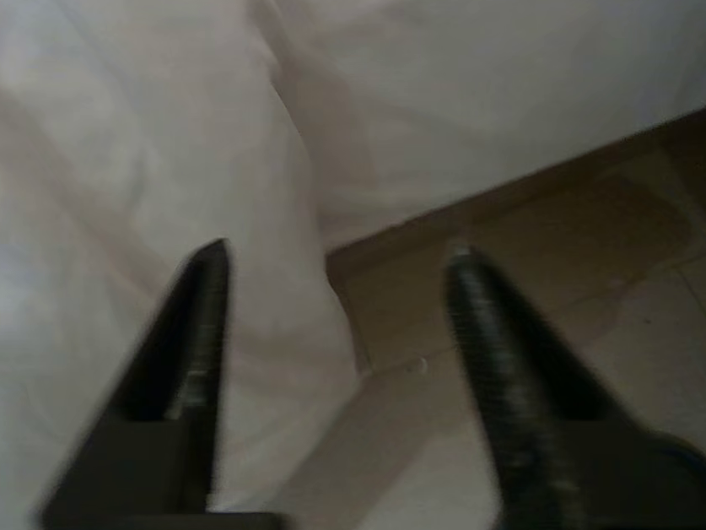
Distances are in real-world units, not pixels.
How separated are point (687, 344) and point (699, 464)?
0.420 feet

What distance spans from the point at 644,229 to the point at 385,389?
35.8cm

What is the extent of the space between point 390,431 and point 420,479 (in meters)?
0.065

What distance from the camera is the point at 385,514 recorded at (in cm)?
65.1

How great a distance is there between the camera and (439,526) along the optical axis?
639 mm

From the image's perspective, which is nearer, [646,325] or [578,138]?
[578,138]

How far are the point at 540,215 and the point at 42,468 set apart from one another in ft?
2.024

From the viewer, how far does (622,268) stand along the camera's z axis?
66.7 cm

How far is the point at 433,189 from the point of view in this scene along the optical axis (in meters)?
0.352

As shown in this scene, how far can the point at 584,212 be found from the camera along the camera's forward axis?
0.684 metres

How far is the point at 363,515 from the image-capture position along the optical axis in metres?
0.655

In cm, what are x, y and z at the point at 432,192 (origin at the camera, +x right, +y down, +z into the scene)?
(4.9, -4.5, 35.2)

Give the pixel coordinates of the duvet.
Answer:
(8,226)

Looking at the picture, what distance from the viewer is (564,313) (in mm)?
664

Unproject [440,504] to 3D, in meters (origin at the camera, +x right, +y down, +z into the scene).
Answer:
(0.101, 0.281, 0.645)

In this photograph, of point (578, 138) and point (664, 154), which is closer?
point (578, 138)

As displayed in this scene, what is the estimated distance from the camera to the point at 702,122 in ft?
2.240

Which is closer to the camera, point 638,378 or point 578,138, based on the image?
point 578,138
